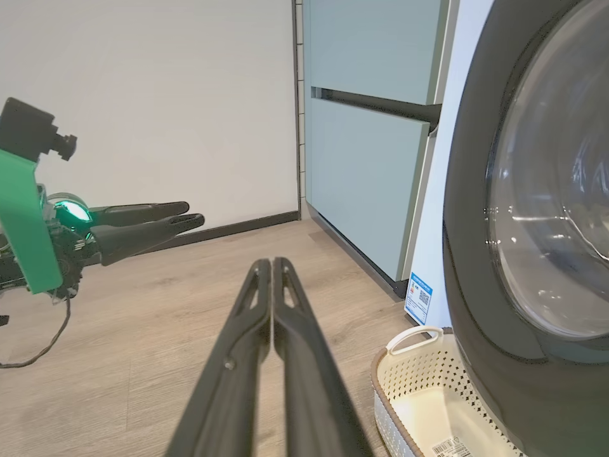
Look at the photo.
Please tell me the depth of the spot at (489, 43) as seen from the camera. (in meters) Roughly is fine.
It's roughly 0.43m from the lens.
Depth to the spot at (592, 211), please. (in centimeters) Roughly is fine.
The camera is 40cm from the spot at (592, 211).
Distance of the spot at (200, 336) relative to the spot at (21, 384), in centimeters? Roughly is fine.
I'd say 43cm.
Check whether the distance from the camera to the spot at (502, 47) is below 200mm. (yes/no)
No
